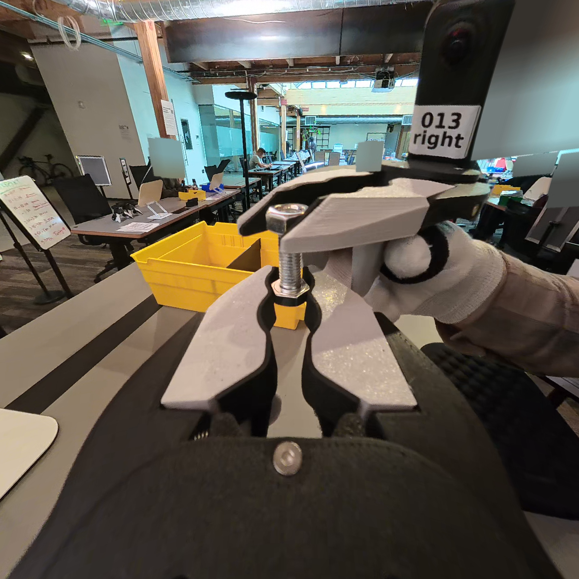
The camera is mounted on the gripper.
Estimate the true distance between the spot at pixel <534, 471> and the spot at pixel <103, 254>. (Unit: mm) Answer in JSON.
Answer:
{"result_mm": 4419}
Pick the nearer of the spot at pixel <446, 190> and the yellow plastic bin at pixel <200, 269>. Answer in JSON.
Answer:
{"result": "spot at pixel <446, 190>"}
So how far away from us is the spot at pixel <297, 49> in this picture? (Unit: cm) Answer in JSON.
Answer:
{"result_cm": 324.9}
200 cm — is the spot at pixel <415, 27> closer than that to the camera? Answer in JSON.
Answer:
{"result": false}
